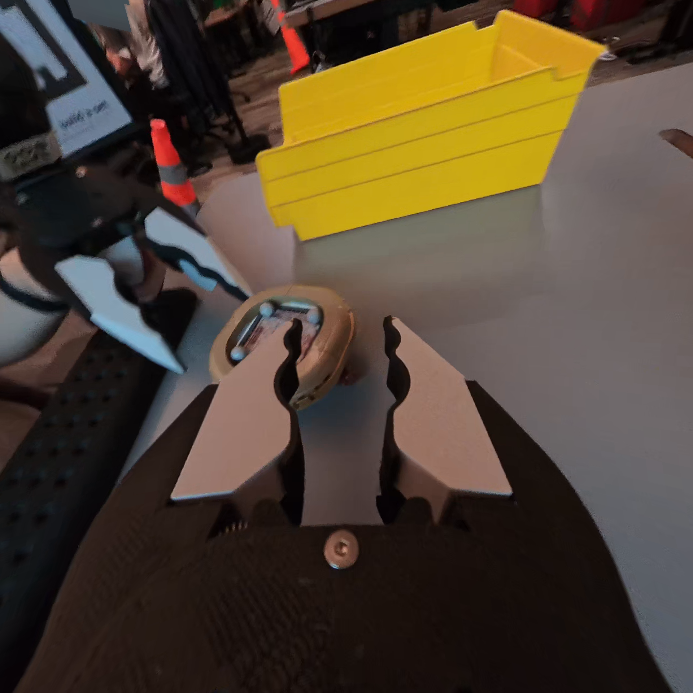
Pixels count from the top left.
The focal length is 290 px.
What's the depth to the spot at (x=576, y=169)?
The depth of the spot at (x=576, y=169) is 30.4 cm.
Which is closest to the camera between the spot at (x=386, y=593) and the yellow bin @ (x=420, y=131)?
The spot at (x=386, y=593) and the yellow bin @ (x=420, y=131) differ in depth, and the closer of them is the spot at (x=386, y=593).
How far does the camera sit from the spot at (x=359, y=30)?
The spot at (x=359, y=30) is at a depth of 121.7 cm.
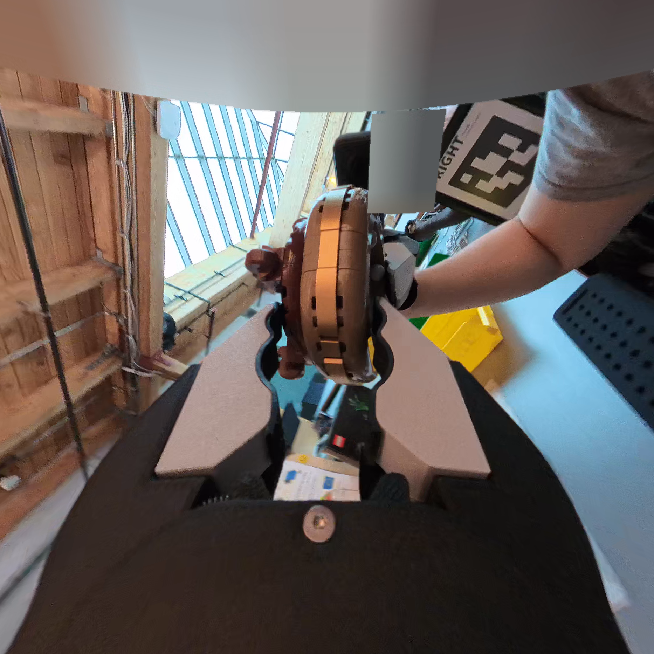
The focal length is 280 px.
What's the depth to the dark box @ (x=349, y=427)?
The depth of the dark box @ (x=349, y=427) is 70.9 cm.
Which is closest to the camera between the instruction sheet @ (x=316, y=478) and the round lego model @ (x=330, y=293)?
The instruction sheet @ (x=316, y=478) and the round lego model @ (x=330, y=293) differ in depth, and the closer of them is the round lego model.
How far does the camera sit from the spot at (x=428, y=235)?
The spot at (x=428, y=235) is at a depth of 114.0 cm.
